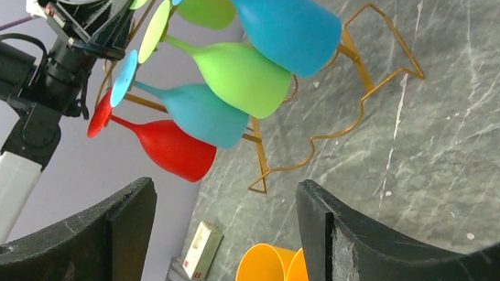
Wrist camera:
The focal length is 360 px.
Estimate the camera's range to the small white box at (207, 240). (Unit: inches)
Roughly 29 inches.
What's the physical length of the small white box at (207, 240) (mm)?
Around 120 millimeters long.
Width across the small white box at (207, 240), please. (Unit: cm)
Something like 6 centimeters.
